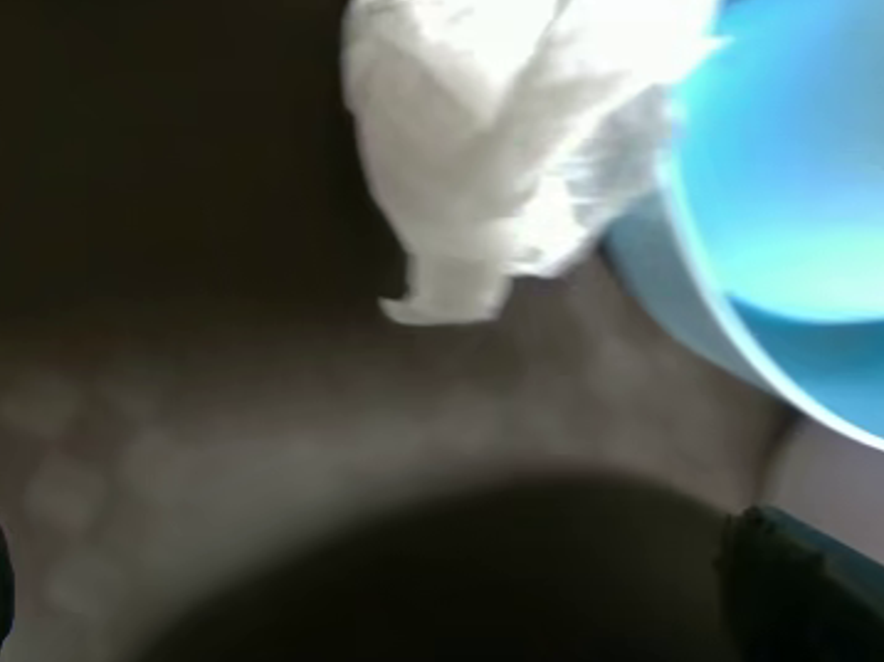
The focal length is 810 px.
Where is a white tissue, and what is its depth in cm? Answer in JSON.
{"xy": [529, 20], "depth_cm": 12.0}
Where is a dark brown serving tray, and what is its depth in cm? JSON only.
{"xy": [40, 253], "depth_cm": 15.1}
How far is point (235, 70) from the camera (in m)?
0.160
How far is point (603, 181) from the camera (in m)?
0.127
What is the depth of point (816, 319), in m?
0.168
